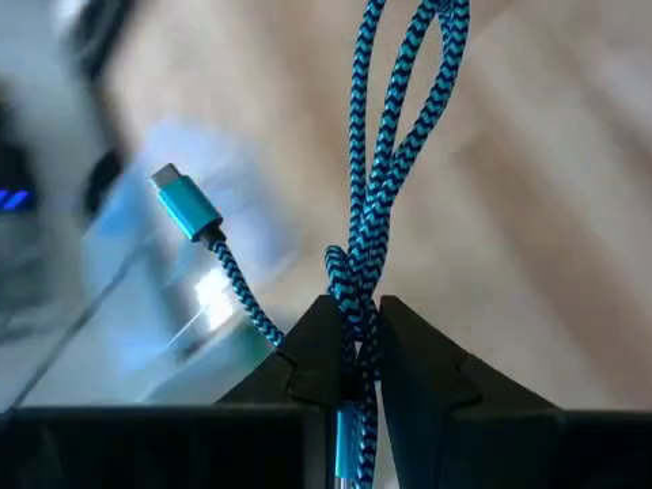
What's the camera depth reading for pixel (651, 235)?
Approximately 20.9 cm
What distance separates pixel (587, 78) from the camera?
Approximately 22.2 cm
What depth does the camera see pixel (457, 128) at?
Approximately 26.7 cm
